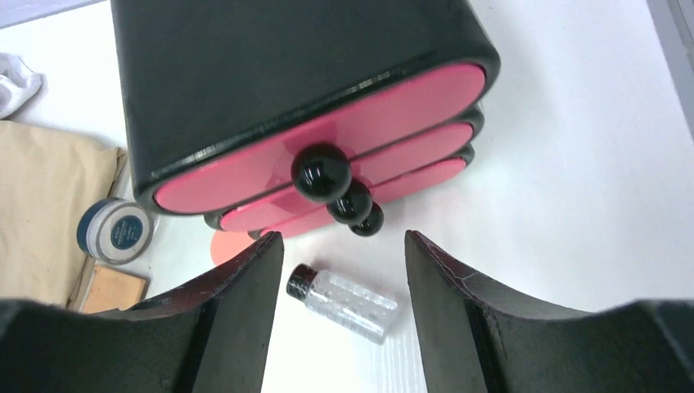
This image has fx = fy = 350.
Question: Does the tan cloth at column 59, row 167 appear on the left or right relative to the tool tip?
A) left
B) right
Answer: A

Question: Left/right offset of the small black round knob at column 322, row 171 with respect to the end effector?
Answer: Left by 10 millimeters

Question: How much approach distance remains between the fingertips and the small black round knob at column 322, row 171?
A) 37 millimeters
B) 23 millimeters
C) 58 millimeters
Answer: A

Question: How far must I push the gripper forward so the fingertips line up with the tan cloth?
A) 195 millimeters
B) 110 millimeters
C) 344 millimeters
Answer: A

